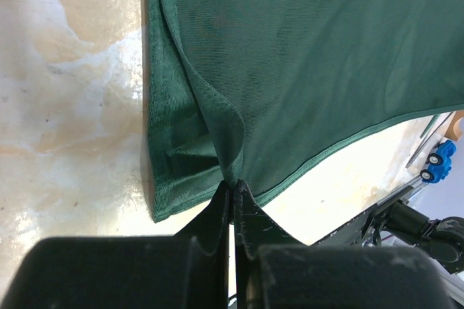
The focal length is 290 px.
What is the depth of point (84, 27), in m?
0.093
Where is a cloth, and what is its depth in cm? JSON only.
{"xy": [291, 70], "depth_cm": 17.2}
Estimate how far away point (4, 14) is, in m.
0.079
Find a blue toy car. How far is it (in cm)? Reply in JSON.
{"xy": [433, 173], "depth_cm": 60.6}
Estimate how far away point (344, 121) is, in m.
0.243
